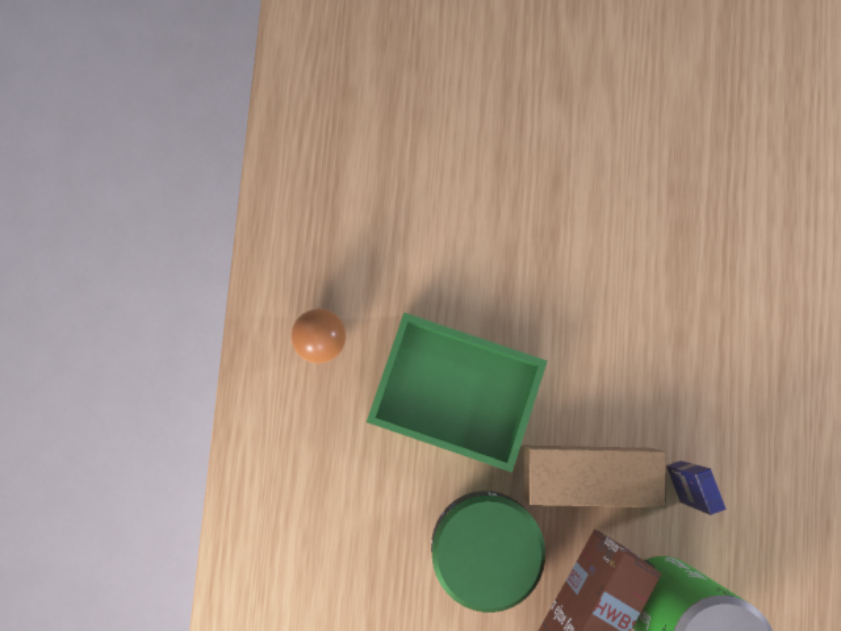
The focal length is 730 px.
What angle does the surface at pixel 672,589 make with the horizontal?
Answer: about 90 degrees
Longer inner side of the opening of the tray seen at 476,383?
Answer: about 107 millimeters
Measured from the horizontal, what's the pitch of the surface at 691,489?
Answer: about 90 degrees
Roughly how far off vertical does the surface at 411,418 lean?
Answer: about 90 degrees
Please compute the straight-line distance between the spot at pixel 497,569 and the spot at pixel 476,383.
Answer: about 141 millimeters
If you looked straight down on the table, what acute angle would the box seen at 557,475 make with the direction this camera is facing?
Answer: about 90 degrees
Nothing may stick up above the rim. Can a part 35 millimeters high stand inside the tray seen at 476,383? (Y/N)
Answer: N
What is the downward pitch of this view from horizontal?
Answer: about 84 degrees
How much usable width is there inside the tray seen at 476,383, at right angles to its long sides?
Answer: about 79 millimeters
